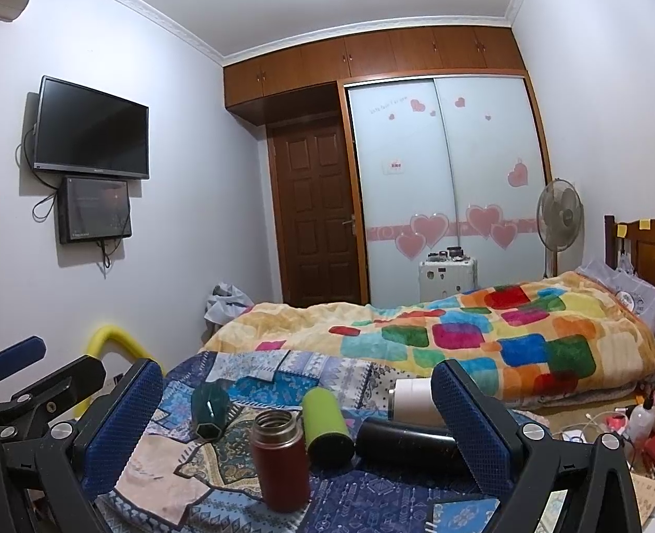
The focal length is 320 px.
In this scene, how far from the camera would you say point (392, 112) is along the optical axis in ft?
7.247

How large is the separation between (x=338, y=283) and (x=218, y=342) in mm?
2139

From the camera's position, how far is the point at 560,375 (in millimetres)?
660

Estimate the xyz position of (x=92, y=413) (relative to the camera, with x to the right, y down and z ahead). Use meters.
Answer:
(-0.074, 0.047, 0.074)

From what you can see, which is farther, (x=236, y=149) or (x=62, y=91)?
(x=236, y=149)

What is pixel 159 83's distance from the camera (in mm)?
1636

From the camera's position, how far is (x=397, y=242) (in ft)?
7.671

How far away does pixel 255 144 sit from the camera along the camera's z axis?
302.0cm

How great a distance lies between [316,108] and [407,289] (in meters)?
1.829

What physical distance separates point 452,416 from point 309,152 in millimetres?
3126

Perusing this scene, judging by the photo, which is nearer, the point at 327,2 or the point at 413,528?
the point at 413,528

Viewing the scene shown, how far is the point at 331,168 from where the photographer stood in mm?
2954

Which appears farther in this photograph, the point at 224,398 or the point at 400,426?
the point at 224,398

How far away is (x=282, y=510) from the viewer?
295 millimetres

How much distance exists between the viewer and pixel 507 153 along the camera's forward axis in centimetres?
201.7

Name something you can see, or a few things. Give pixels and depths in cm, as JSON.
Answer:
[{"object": "dark red flask", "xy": [282, 460], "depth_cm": 29.0}, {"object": "patchwork cloth", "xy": [357, 507], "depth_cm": 30.1}, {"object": "colourful quilt", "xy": [487, 340], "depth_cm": 86.6}]

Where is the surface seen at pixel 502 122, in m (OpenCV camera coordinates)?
(1.344, -1.074, 1.989)

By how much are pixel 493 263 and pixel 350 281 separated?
1.358 meters
